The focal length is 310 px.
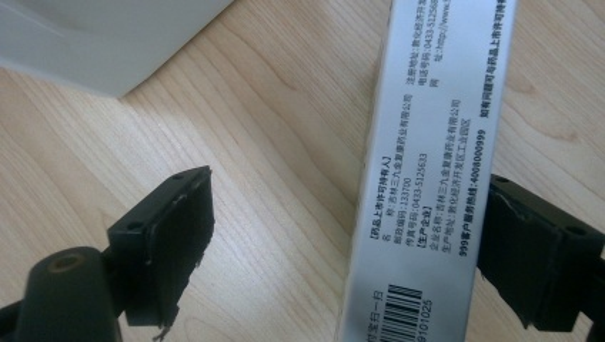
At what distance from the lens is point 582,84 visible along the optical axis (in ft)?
0.544

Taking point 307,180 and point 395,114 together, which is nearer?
point 395,114

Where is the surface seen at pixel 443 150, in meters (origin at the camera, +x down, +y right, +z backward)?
(-0.006, 0.038, -0.084)

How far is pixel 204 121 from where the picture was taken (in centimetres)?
17.5

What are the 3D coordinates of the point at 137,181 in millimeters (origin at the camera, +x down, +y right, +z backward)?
(6, -94, -177)

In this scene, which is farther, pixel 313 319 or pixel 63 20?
pixel 313 319

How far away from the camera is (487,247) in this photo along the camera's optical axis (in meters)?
0.079

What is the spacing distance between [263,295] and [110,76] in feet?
0.454

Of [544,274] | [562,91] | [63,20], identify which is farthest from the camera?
[562,91]

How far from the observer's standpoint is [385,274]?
85mm

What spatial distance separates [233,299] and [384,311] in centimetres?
11.3

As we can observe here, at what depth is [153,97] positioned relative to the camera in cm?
17.7

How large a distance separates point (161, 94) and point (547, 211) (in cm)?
18.1

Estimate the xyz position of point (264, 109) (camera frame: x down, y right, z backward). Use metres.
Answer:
(-0.035, -0.021, -0.174)

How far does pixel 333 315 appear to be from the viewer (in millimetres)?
171

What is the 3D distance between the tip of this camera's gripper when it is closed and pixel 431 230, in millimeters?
40

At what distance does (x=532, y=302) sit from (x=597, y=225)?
0.146 meters

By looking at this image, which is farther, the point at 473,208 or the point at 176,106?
the point at 176,106

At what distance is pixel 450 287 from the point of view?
82 mm

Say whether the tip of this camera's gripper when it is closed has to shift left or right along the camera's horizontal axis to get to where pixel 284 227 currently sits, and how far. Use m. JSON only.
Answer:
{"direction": "left", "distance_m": 0.018}

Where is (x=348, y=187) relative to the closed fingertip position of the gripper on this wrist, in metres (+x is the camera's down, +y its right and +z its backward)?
(0.003, 0.017, -0.059)

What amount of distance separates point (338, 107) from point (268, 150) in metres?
0.046

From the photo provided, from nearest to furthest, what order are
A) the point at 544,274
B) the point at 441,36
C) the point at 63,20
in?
1. the point at 544,274
2. the point at 441,36
3. the point at 63,20

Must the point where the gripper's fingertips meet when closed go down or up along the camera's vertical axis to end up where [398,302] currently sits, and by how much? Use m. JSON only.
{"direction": "down", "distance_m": 0.029}

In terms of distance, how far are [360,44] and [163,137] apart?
0.402 ft

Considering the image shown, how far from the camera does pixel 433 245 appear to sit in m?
0.083

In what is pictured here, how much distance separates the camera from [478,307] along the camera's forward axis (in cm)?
16.8
